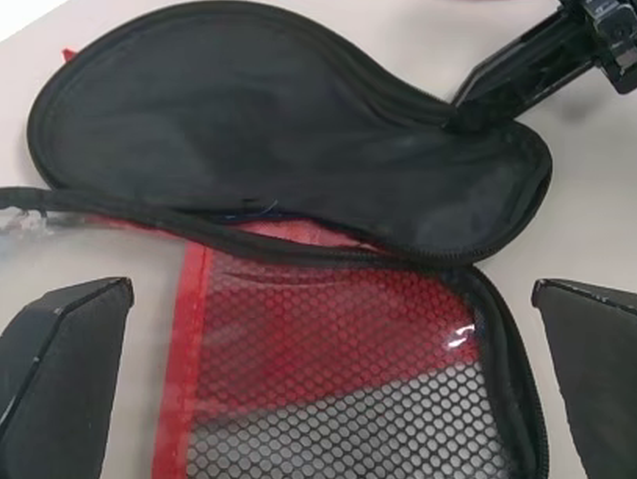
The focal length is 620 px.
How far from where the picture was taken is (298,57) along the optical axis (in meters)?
0.355

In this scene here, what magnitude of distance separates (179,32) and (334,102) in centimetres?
12.8

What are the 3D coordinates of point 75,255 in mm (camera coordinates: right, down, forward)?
(-104, 7, 259)

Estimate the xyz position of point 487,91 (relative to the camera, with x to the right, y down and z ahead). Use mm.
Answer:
(76, -67, 283)

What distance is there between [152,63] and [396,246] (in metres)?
0.208

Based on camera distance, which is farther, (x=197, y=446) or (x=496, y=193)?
(x=496, y=193)

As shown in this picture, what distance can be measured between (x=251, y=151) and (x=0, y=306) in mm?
131

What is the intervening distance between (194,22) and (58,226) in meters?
0.184

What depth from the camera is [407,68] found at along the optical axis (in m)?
0.349

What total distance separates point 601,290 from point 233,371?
5.66 inches

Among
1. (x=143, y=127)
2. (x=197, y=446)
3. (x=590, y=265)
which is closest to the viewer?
(x=197, y=446)

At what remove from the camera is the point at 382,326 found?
22.5 centimetres

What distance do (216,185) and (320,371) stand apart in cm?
10.8

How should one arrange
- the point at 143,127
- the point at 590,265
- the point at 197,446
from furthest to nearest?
the point at 143,127
the point at 590,265
the point at 197,446

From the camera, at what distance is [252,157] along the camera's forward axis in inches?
11.60

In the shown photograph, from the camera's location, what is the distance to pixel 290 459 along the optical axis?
0.629ft

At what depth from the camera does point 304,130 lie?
30.8 cm

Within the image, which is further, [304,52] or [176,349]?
[304,52]

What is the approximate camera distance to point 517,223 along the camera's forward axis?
9.42 inches

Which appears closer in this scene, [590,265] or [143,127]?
[590,265]

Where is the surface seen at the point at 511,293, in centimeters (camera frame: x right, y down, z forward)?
(7.2, 2.1, 23.6)

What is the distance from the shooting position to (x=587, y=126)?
11.83 inches

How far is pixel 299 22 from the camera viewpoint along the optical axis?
376 mm
